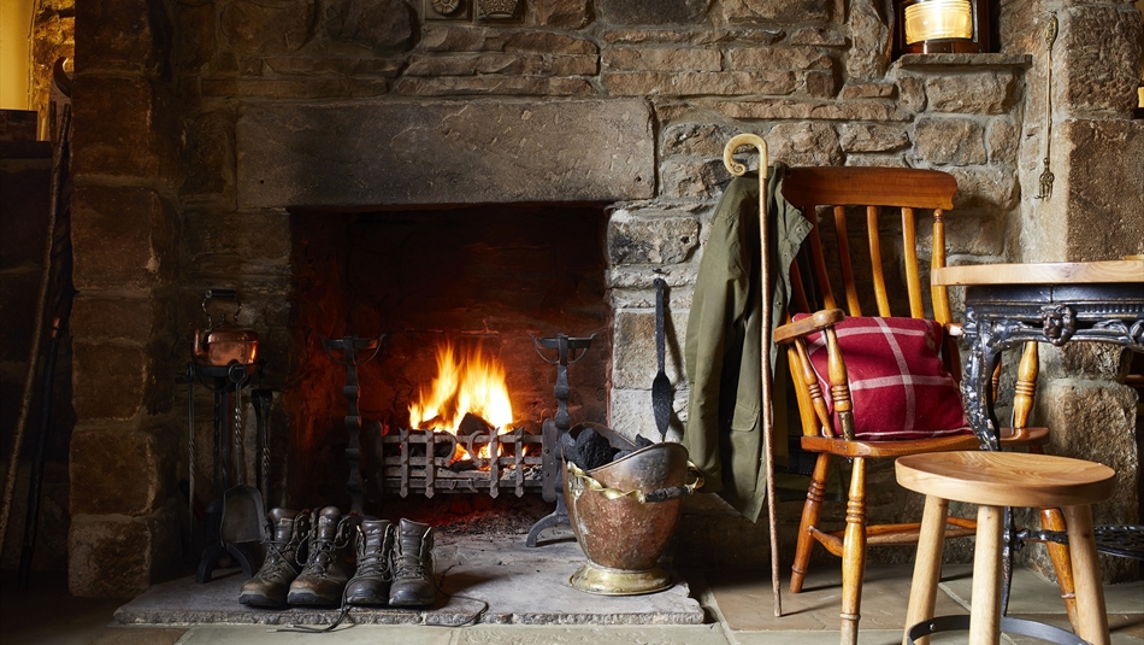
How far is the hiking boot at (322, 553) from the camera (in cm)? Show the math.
Edge pixels: (337, 508), (306, 607)
Physical size ≈ 29.4 cm
Apparent size = √((337 − 306)² + (607 − 508)²) = 104 px
Focal length ≈ 930 px
Depth = focal length × physical size / apparent size = 930 × 29.4 / 104 = 262.9 cm
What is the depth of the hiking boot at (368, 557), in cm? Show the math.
Edge pixels: (377, 519), (364, 606)
Physical size ≈ 24.6 cm
Apparent size = √((377 − 364)² + (606 − 519)²) = 88 px
Depth = focal length × physical size / apparent size = 930 × 24.6 / 88 = 260.0 cm
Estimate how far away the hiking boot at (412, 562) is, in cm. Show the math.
Edge pixels: (417, 522), (411, 607)
Physical size ≈ 23.8 cm
Apparent size = √((417 − 411)² + (607 − 522)²) = 85 px
Depth = focal length × physical size / apparent size = 930 × 23.8 / 85 = 260.4 cm
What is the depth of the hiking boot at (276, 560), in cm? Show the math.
Edge pixels: (296, 511), (261, 608)
Physical size ≈ 29.3 cm
Apparent size = √((296 − 261)² + (608 − 511)²) = 103 px
Depth = focal length × physical size / apparent size = 930 × 29.3 / 103 = 264.6 cm
